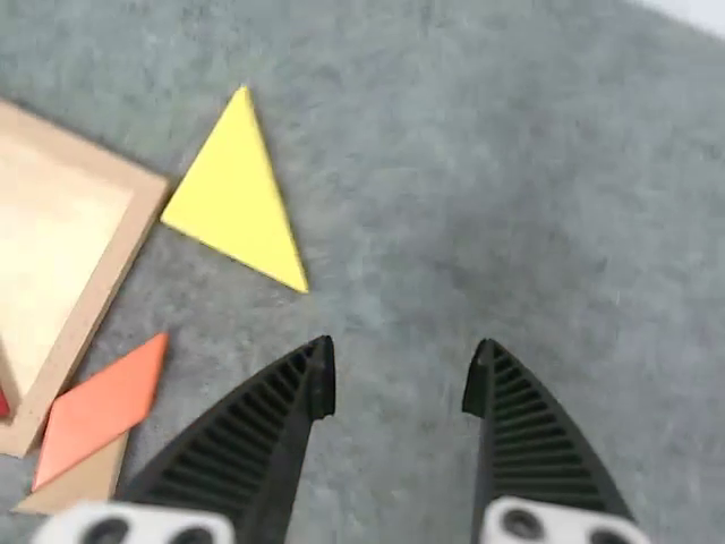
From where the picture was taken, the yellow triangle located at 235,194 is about 9 inches away.
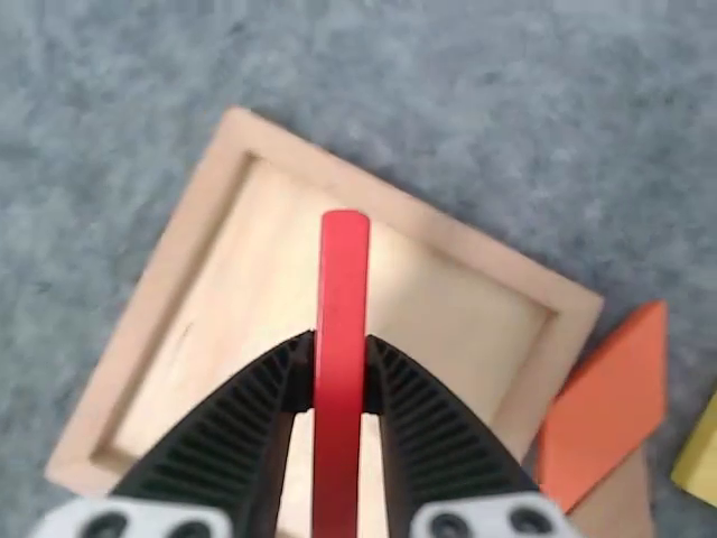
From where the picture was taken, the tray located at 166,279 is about 6 inches away.
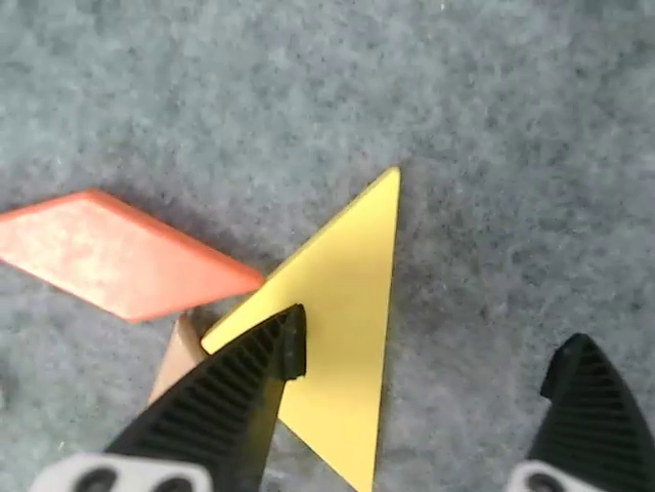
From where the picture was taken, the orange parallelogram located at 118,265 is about 5 inches away.
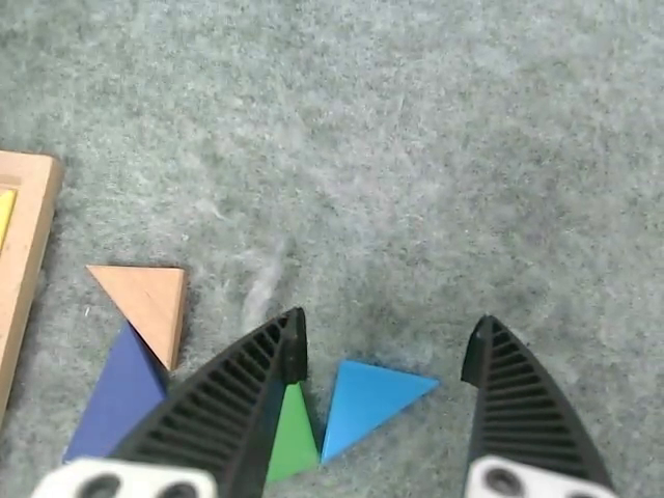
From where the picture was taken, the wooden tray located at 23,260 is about 7 inches away.
